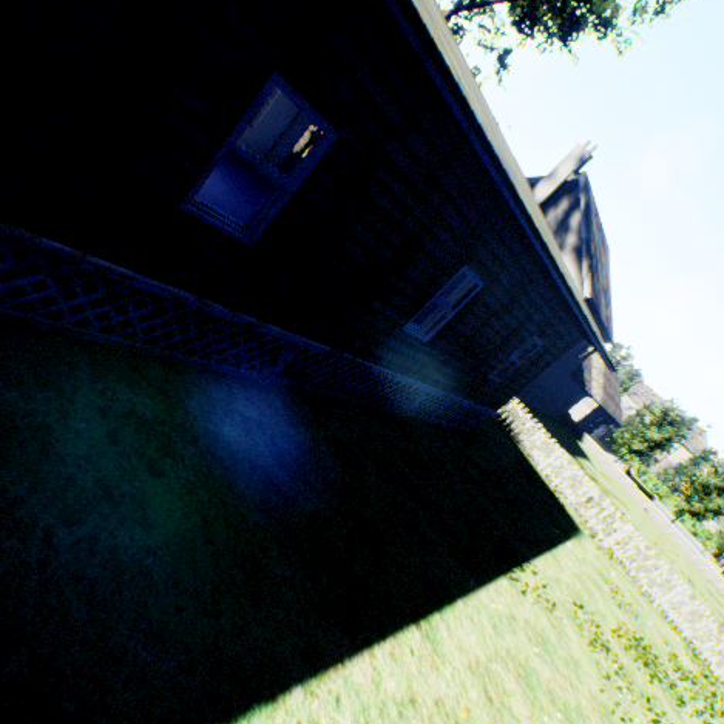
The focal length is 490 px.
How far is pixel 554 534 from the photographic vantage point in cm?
1467

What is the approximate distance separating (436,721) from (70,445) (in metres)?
4.78

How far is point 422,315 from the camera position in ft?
59.7

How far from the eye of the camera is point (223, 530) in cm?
501

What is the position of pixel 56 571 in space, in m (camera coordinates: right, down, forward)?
(-2.27, 1.56, 3.48)

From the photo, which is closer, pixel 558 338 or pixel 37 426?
pixel 37 426

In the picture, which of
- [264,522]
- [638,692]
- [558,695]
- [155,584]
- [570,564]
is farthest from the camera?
[570,564]

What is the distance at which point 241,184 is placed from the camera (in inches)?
539

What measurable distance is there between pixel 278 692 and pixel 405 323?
6.41 meters

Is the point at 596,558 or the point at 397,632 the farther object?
the point at 596,558

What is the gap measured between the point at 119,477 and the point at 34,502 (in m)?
0.84

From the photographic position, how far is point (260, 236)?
5.98m

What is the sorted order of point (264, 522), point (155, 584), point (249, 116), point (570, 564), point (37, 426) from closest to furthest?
point (155, 584), point (37, 426), point (249, 116), point (264, 522), point (570, 564)

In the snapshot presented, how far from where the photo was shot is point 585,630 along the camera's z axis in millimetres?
10586

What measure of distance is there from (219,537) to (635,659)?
37.6 feet

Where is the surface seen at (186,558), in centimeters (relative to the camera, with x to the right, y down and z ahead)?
(-164, 183, 441)

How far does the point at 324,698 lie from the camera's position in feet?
14.3

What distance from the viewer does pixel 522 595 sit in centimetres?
950

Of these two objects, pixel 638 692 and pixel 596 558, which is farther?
pixel 596 558

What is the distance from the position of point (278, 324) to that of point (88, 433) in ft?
10.6

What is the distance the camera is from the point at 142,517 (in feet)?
14.4

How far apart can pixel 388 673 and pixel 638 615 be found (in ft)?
43.7

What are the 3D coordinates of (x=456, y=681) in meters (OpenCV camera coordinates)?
(1.17, 4.01, 5.95)
